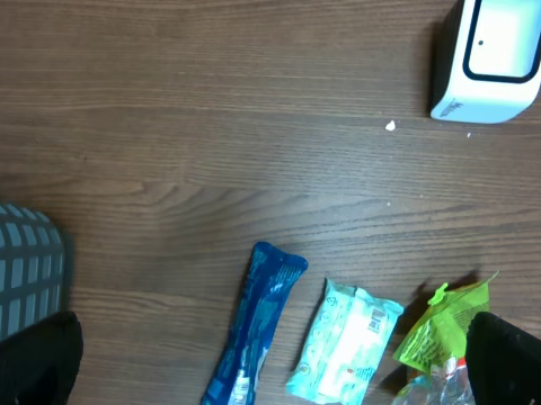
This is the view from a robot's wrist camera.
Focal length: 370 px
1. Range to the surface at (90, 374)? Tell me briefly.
The camera is 40.3 cm from the surface at (90, 374).
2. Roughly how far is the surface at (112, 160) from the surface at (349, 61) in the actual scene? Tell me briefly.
I get 29.8 cm.
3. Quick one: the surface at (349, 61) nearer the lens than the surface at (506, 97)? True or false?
false
